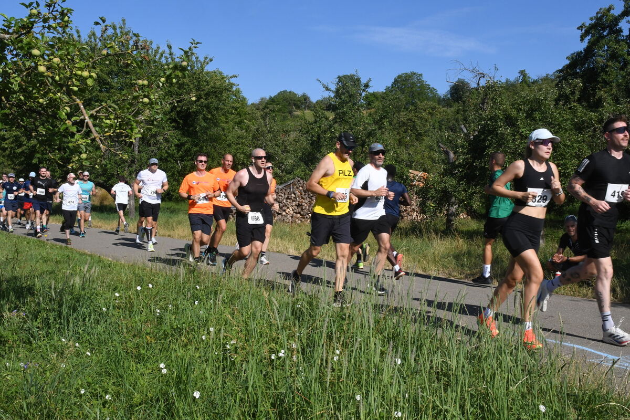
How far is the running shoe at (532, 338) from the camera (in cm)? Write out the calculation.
Edges: (525, 329), (536, 349)
True span across the view: about 17.0 cm
Apparent span = sqrt((536 - 525)^2 + (349 - 329)^2) = 23 px
Focal length: about 680 px
Depth = focal length * true span / apparent span = 680 * 17.0 / 23 = 502.6 cm
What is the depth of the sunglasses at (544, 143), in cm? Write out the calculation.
Edges: (533, 143), (554, 141)
True span across the view: about 15.3 cm
Apparent span = sqrt((554 - 533)^2 + (143 - 141)^2) = 21 px
Depth = focal length * true span / apparent span = 680 * 15.3 / 21 = 495.4 cm
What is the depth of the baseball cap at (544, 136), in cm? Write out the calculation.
Edges: (528, 138), (560, 139)
True span across the view: about 23.7 cm
Apparent span = sqrt((560 - 528)^2 + (139 - 138)^2) = 32 px
Depth = focal length * true span / apparent span = 680 * 23.7 / 32 = 503.6 cm
